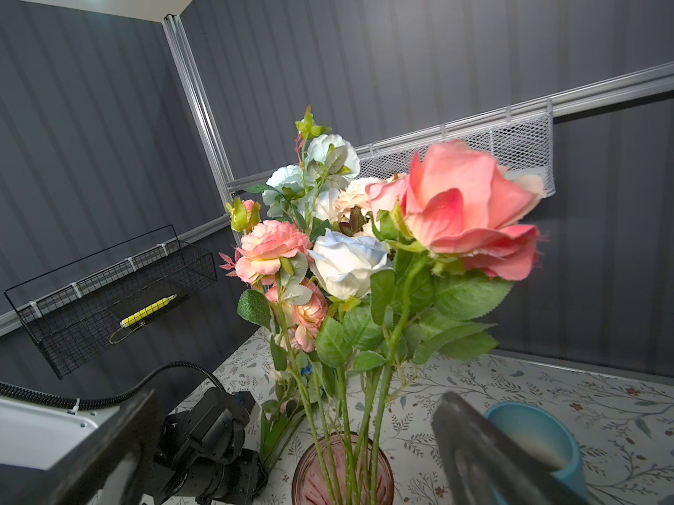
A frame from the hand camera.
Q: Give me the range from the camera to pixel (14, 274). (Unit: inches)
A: 19.6 in.
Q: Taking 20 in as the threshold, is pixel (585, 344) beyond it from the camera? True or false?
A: True.
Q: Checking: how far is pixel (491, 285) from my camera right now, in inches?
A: 7.7 in.
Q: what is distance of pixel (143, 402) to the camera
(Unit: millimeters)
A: 78 mm.
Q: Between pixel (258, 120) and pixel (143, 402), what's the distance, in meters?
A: 0.798 m.
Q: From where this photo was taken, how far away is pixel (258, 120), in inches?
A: 29.9 in.
